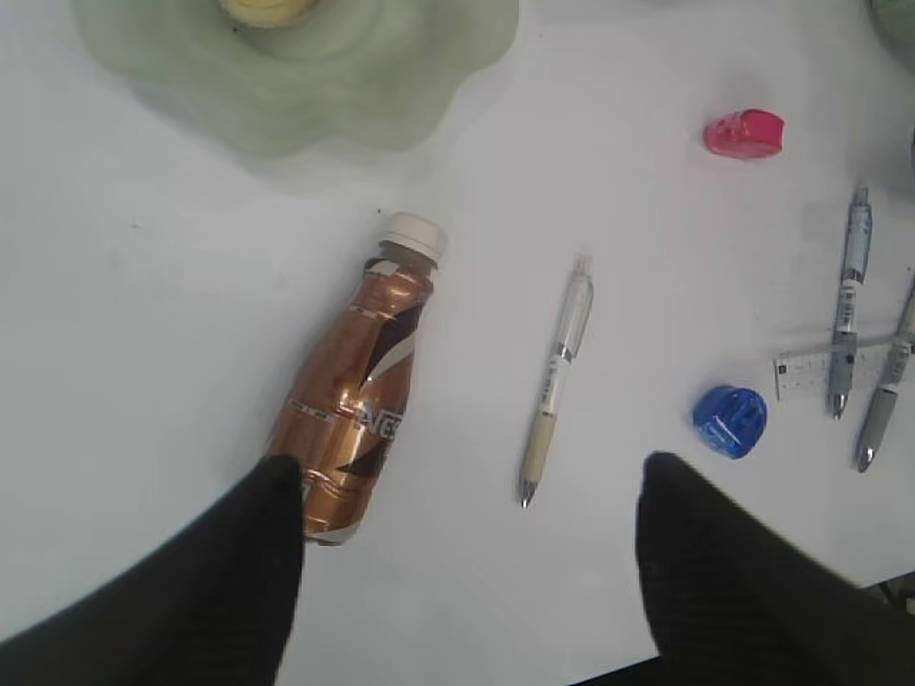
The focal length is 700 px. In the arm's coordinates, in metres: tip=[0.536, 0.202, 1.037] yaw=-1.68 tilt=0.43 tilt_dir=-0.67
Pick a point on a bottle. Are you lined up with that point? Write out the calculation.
Bottle: pixel (340, 415)
Going straight down, the gripper lands at: (355, 384)
Gap right in the picture ≈ -0.007 m
Gap up in the picture ≈ -0.014 m
Picture right, in the arm's axes = (cos(yaw), sin(yaw)) = (cos(-1.68), sin(-1.68)) = (-0.109, -0.994)
Picture up, in the arm's axes = (-sin(yaw), cos(yaw)) = (0.994, -0.109)
Move = gap right * picture right + gap up * picture up = -0.007 * (-0.109, -0.994) + (-0.014) * (0.994, -0.109) = (-0.013, 0.008) m
Target = tip + move = (0.536, 0.202) + (-0.013, 0.008) = (0.523, 0.210) m
Length of the move = sqrt((-0.013)^2 + 0.008^2) = 0.015 m
Lined up (within 0.02 m)? 0.015 < 0.02, so yes
